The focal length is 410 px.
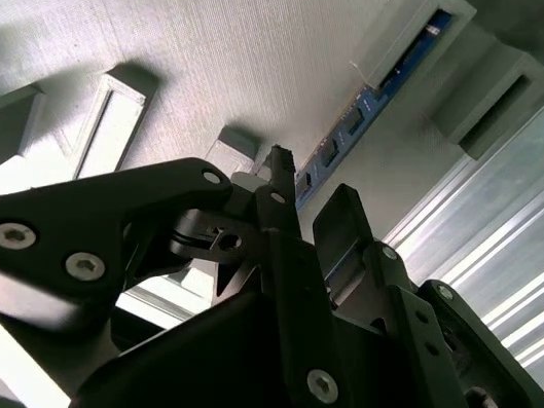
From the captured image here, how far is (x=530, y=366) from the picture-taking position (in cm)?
23.7

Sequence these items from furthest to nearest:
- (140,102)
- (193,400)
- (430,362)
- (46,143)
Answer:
(46,143) → (140,102) → (430,362) → (193,400)

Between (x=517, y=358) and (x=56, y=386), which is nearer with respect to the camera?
(x=56, y=386)

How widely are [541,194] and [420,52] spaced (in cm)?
10.3

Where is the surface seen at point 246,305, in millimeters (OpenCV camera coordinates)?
(-5, 21, 82)

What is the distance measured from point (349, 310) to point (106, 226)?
0.072 m

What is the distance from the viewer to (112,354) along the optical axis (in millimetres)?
70

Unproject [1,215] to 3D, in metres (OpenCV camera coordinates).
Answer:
(-0.048, 0.002, 0.073)

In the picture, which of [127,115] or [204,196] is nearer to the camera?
[204,196]

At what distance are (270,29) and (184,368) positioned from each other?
0.403 ft

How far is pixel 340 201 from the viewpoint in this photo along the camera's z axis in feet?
0.491

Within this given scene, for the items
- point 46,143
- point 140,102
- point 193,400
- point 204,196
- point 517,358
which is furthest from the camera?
point 517,358

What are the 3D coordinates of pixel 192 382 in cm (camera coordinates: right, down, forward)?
(-1.2, 2.8, 6.3)

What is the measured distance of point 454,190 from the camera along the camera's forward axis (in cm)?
18.2

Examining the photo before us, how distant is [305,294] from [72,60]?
134 millimetres

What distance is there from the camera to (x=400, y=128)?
164 millimetres

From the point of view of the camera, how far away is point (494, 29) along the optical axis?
0.144m

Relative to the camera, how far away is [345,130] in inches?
5.98

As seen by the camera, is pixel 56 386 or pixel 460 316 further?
pixel 460 316

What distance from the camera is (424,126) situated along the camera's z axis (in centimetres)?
16.3

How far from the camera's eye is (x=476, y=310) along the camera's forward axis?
0.218m
